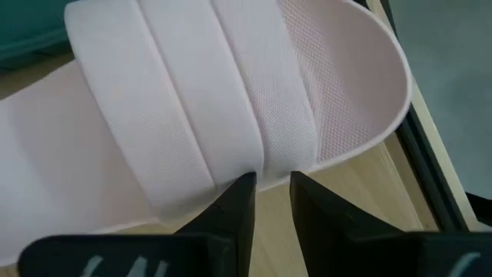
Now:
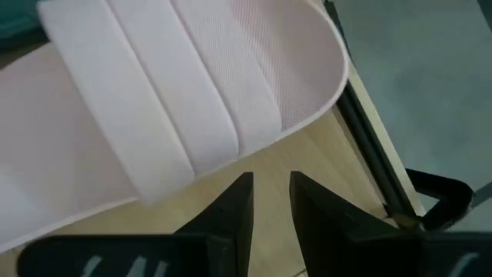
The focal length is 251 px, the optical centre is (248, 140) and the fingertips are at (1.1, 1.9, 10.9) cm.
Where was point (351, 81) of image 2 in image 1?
[414, 104]
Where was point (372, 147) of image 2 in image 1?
[433, 179]
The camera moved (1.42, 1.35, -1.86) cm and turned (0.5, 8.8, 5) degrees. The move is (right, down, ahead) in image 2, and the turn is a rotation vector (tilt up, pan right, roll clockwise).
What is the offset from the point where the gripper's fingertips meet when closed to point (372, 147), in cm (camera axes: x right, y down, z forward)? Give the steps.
In image 1: (433, 179)
Lens distortion: too large to triangulate
Depth by eye ≈ 32.7 cm
Right of the camera = (x - centre x) · depth / focal length = (372 - 248) · 32.7 / 251 = 16.2 cm
Down from the camera = (y - centre y) · depth / focal length = (147 - 140) · 32.7 / 251 = 0.9 cm
Offset = (right, down, depth) - fingertips = (16.2, 0.9, 32.7) - (1.1, 1.9, 10.9) = (15.1, -1.0, 21.8) cm
Between the fingers? no
